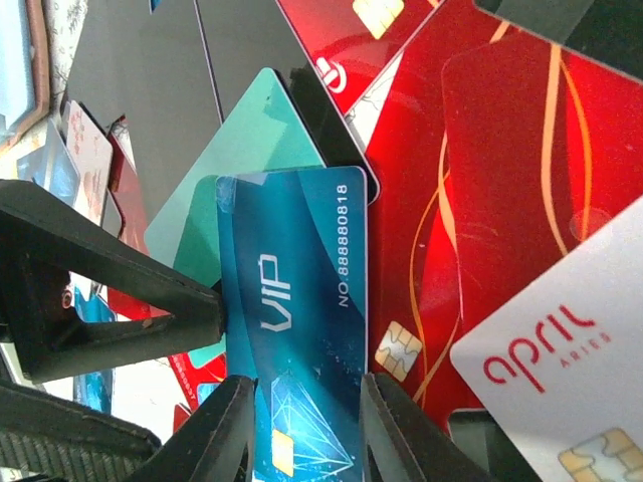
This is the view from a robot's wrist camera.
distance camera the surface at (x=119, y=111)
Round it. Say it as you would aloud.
Seventeen centimetres.

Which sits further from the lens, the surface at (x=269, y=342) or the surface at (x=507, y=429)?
The surface at (x=269, y=342).

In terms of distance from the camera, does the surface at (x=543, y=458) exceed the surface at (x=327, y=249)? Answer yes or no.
No.

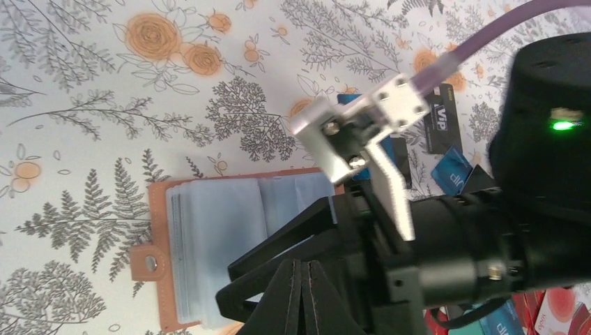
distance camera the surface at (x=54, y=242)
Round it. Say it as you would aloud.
Nineteen centimetres.

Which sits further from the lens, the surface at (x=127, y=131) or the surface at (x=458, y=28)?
The surface at (x=458, y=28).

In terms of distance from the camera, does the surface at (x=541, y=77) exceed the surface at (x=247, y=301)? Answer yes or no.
No.

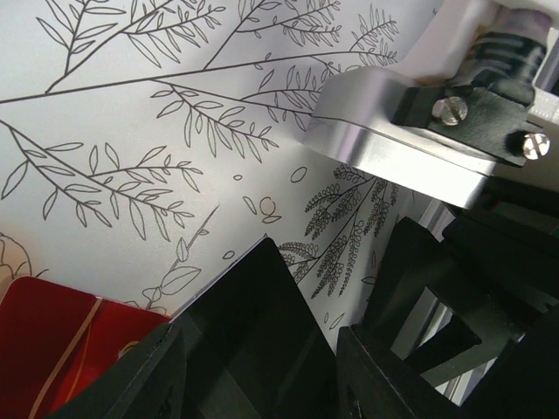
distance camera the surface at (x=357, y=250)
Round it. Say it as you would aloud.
Fifteen centimetres.

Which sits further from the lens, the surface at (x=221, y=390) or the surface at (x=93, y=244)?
The surface at (x=221, y=390).

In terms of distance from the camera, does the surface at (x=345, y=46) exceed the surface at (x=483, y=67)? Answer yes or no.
Yes.

